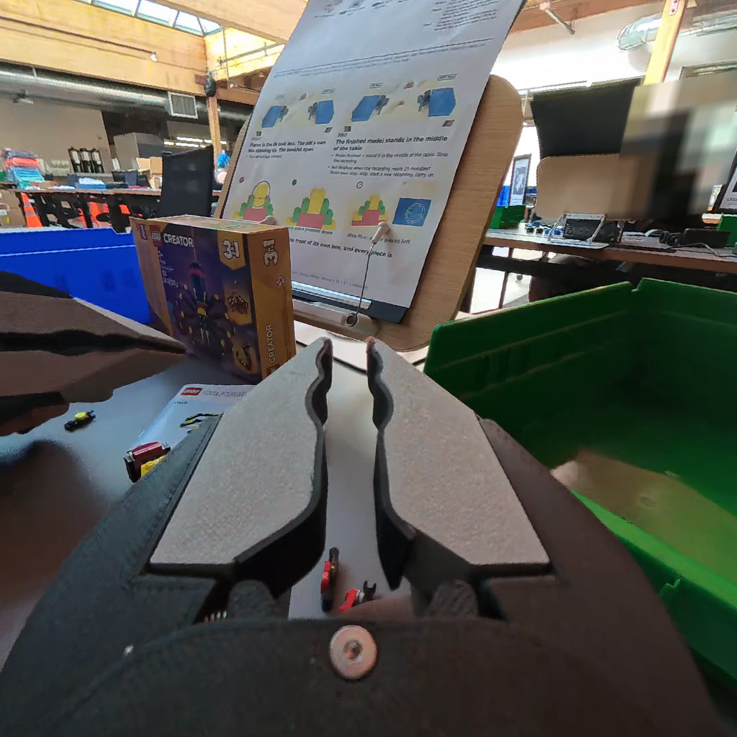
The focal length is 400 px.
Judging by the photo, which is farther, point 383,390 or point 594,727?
point 383,390

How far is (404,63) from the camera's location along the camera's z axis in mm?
382

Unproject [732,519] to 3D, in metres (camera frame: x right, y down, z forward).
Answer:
(0.215, 0.091, 0.244)

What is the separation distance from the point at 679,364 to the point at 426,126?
0.310 m

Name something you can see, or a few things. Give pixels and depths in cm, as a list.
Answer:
- white printed sheet (369,152): 38.1 cm
- white booklet (196,405): 32.6 cm
- wooden stand (482,213): 31.9 cm

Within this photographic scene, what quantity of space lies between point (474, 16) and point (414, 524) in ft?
1.485

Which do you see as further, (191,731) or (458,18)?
(458,18)

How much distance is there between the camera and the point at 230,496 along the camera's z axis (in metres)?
0.073

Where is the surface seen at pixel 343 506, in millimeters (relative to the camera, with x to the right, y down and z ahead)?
(-17, 84, 238)

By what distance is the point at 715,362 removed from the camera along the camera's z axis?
35.4cm

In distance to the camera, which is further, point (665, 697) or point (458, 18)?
point (458, 18)

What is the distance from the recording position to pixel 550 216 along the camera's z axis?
62.83 inches

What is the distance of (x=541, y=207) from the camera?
1.602 meters

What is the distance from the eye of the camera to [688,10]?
4.960 m

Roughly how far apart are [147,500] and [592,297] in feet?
1.157

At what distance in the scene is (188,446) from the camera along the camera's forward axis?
0.275ft

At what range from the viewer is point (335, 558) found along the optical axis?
19.5 centimetres

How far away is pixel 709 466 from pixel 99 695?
0.369 meters
